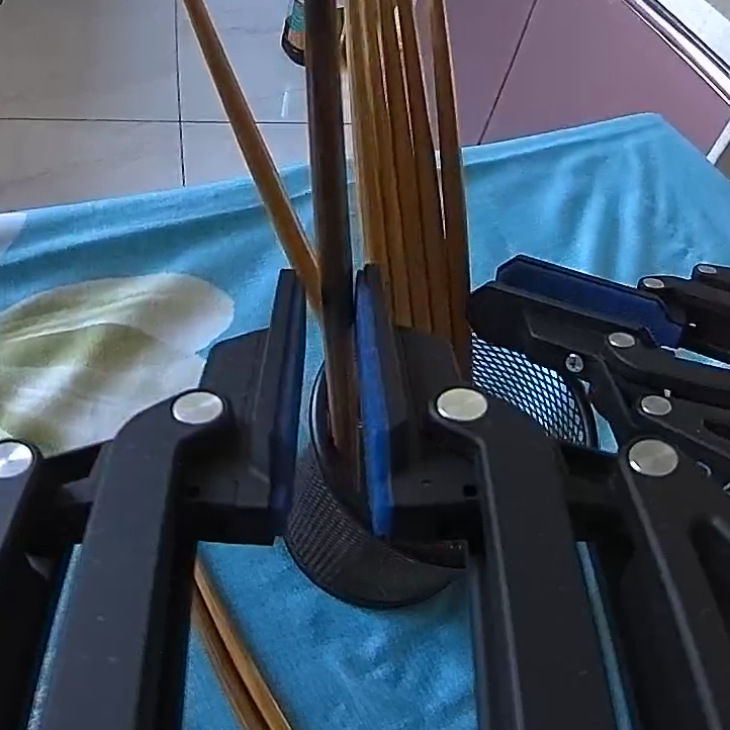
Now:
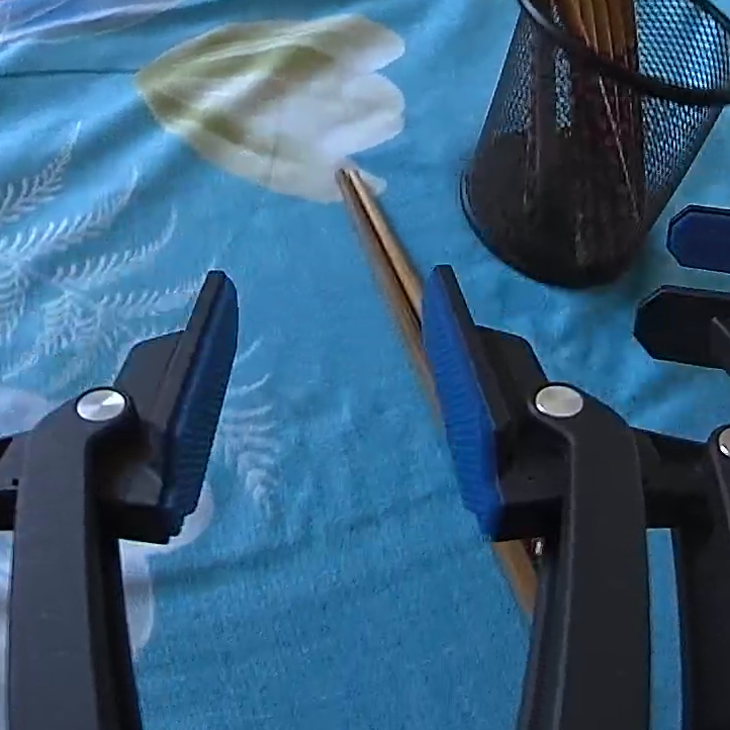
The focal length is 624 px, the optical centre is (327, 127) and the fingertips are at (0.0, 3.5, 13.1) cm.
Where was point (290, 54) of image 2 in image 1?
[108, 335]
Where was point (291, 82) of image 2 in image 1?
[108, 374]
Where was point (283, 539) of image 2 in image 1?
out of view
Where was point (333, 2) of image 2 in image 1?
[160, 251]
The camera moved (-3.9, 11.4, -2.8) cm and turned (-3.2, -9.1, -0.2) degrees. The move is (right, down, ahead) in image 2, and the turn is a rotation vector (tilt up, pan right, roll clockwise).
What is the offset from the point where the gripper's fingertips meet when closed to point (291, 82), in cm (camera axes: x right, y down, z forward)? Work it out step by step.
In image 1: (108, 374)
Lens distortion: too large to triangulate
Estimated depth ≈ 29.1 cm
Right of the camera = (x − centre x) × depth ÷ focal length = (291 − 327) × 29.1 ÷ 624 = -1.7 cm
Down from the camera = (y − centre y) × depth ÷ focal length = (82 − 127) × 29.1 ÷ 624 = -2.1 cm
From the fingertips = (right, down, depth) − fingertips = (-1.7, -2.1, 29.1) − (0.0, 3.5, 13.1) = (-1.7, -5.6, 16.0) cm
Between the fingers? no
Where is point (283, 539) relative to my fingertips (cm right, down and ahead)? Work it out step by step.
In image 1: out of view, so can't triangulate
Estimated depth ≈ 14.5 cm
Right of the camera ≈ -1.2 cm
Down from the camera ≈ 11.4 cm
From the fingertips = (right, down, depth) − fingertips = (-1.2, 11.4, 14.5) − (0.0, 3.5, 13.1) = (-1.2, 7.9, 1.4) cm
Between the fingers? no
